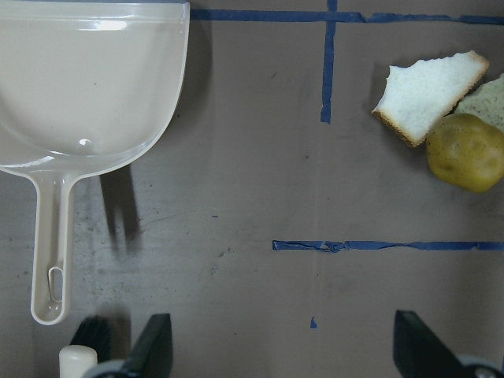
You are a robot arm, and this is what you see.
**Question:** If the camera pans steadily, which direction, left or right, makes the handle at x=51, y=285 drop out of view soonest?
**Answer:** right

**Question:** Sorting the image centre and the cream dustpan by x ascending, which comes first, the centre or the object?
**Answer:** the object

**Question:** Is more or less of the handle found on the photo's left half than on its right half?
**Answer:** more

